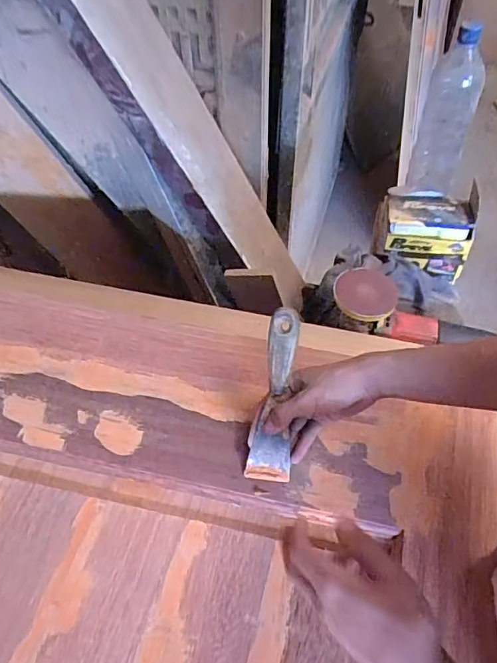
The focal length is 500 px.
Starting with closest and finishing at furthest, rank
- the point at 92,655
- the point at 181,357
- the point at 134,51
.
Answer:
the point at 92,655 → the point at 181,357 → the point at 134,51

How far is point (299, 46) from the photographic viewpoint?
1.051 m

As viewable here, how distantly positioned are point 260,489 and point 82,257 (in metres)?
0.817

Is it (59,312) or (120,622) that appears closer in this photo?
(120,622)

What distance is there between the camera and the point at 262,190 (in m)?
1.169

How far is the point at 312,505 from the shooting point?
509mm

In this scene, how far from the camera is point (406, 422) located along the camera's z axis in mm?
572

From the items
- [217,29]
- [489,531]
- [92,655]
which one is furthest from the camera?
[217,29]

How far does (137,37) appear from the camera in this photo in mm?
795

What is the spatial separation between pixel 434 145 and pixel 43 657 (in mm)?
935

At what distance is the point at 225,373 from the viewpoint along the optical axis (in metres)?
0.621

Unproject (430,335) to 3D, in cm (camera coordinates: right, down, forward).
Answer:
(27.4, 0.7, 74.1)

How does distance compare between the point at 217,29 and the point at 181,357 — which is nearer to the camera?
the point at 181,357

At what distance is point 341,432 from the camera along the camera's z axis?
1.840 feet

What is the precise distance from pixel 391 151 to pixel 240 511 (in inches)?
98.76

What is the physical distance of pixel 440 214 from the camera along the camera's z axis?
81.1cm

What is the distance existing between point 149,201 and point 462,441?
2.354 ft

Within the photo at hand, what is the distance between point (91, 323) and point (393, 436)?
1.355 feet

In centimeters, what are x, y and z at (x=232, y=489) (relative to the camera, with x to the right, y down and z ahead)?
(-1.7, 17.3, 52.6)

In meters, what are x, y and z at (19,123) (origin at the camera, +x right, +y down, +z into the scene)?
(-0.407, -0.364, 0.981)

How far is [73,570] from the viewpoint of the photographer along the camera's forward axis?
47.9 cm

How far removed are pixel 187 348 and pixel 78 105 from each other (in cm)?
53.1

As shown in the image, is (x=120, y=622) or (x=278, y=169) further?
(x=278, y=169)
